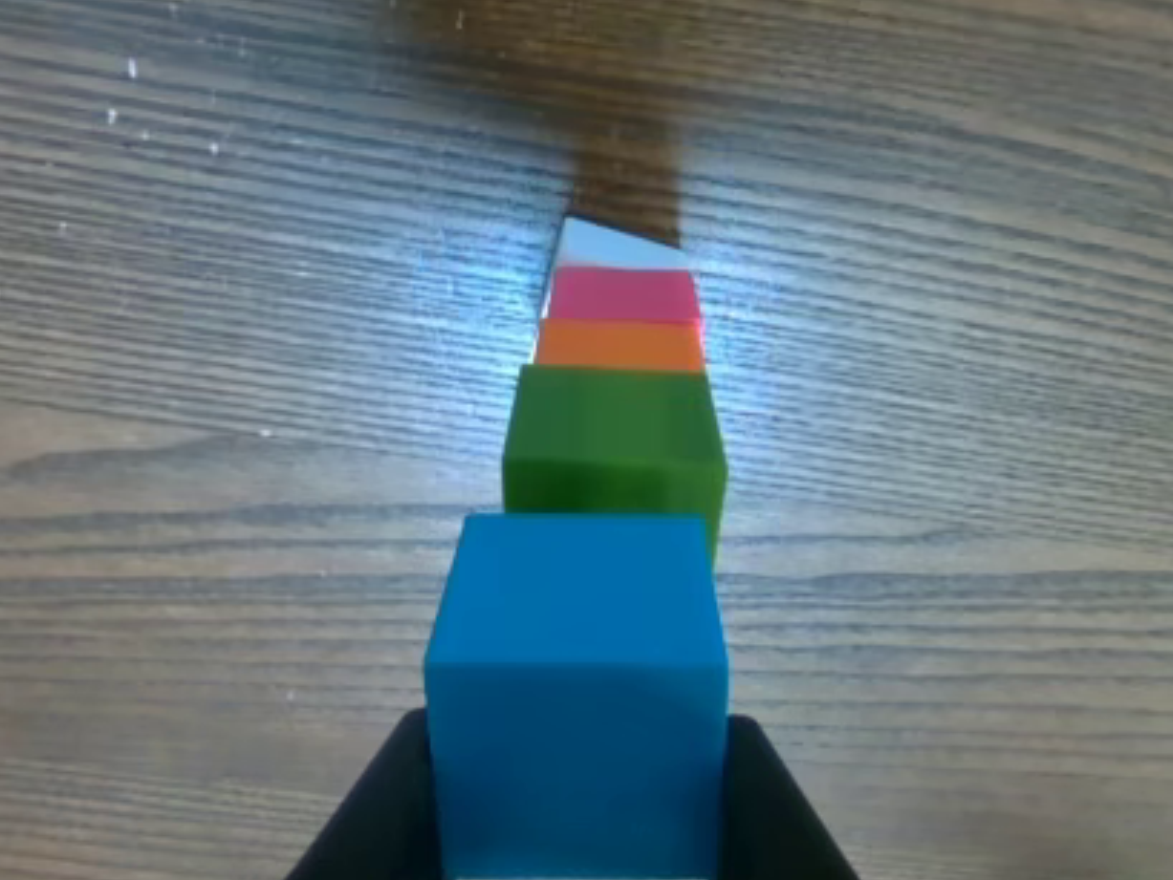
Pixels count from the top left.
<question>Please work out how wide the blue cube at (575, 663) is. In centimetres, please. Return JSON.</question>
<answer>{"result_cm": 2.5}</answer>
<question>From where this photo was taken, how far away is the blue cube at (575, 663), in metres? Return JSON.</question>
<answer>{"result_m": 0.078}</answer>
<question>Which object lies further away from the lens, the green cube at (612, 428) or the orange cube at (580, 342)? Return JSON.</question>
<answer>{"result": "orange cube"}</answer>
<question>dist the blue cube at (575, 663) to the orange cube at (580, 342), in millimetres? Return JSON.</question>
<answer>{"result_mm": 70}</answer>
